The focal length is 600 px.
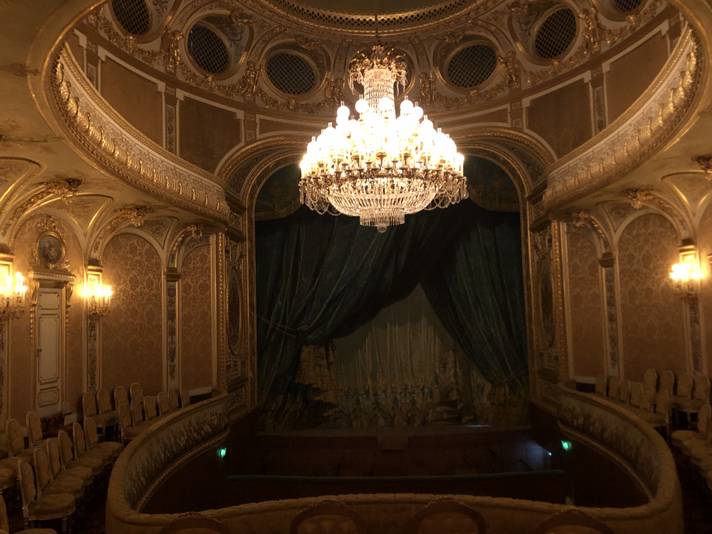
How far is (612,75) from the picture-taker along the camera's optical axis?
30.2 ft

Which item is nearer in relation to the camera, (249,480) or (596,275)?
(249,480)

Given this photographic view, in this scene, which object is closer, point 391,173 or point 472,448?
point 391,173

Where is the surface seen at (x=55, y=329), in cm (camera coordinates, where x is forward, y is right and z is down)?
(928, -463, 96)

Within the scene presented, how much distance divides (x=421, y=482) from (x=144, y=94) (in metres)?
7.08

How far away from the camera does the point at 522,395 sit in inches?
486

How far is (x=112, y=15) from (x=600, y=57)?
24.2ft

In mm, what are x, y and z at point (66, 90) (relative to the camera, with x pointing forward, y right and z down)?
(5403, -2581, -1579)

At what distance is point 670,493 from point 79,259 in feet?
29.0

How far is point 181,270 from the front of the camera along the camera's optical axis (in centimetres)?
1130

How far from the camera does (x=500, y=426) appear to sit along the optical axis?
12331mm

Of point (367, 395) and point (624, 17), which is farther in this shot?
point (367, 395)

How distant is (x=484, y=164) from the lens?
41.3ft

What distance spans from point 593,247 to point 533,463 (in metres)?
4.23

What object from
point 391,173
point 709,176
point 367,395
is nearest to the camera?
point 391,173

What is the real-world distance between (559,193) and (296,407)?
6989mm

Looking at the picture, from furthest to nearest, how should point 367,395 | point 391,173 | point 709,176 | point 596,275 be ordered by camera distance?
point 367,395 > point 596,275 > point 709,176 > point 391,173

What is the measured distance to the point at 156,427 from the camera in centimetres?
715

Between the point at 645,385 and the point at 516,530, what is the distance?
6.15 metres

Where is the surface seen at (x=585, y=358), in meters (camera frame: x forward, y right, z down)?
(10.76, 4.14, 1.65)

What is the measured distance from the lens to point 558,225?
10958 mm

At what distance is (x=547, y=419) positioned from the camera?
435 inches

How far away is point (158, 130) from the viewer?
963cm
